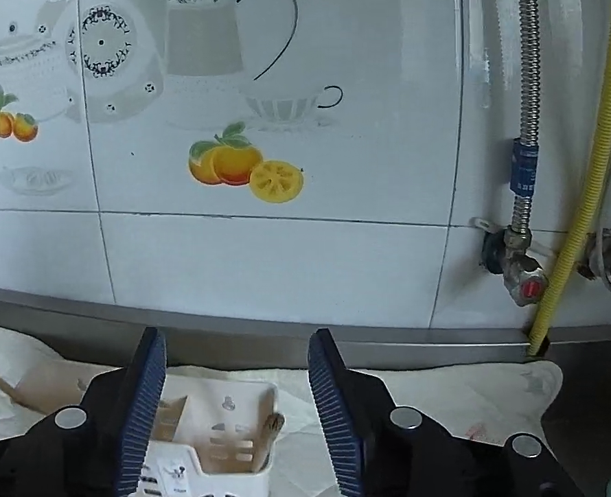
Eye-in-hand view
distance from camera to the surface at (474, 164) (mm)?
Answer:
340 millimeters
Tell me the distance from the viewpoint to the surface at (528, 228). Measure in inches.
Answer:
13 inches
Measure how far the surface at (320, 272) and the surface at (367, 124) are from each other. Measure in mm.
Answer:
141 millimeters
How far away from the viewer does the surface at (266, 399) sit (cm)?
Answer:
29 centimeters
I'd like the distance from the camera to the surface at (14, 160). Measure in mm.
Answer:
357 millimeters
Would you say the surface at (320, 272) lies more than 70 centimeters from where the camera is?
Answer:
no
